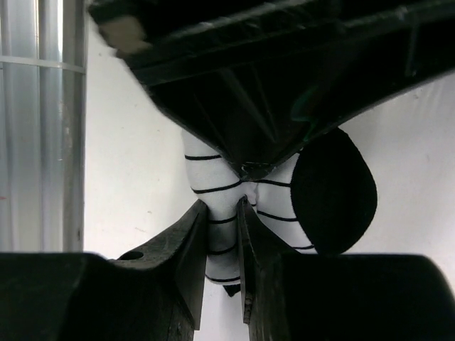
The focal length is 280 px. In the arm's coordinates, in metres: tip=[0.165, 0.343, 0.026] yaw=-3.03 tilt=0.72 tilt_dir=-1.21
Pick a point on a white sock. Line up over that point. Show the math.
White sock: at (214, 187)
Spot straight below the gripper: (223, 203)
Offset right in the image ≈ 0.002 m
Offset up in the image ≈ 0.014 m
Image right, in the arm's axes = (cos(yaw), sin(yaw)) = (cos(-3.03), sin(-3.03)) = (-0.994, -0.111)
Image up, in the arm's axes = (-sin(yaw), cos(yaw)) = (0.111, -0.994)
Move = offset right * image right + offset up * image up = 0.002 * (-0.994, -0.111) + 0.014 * (0.111, -0.994) = (0.000, -0.014) m
Target = tip + move = (0.165, 0.343) + (0.000, -0.014) = (0.165, 0.329) m
Distance to move = sqrt(0.000^2 + (-0.014)^2) = 0.014 m
Lined up before moving (within 0.02 m)? 0.014 < 0.02, so yes
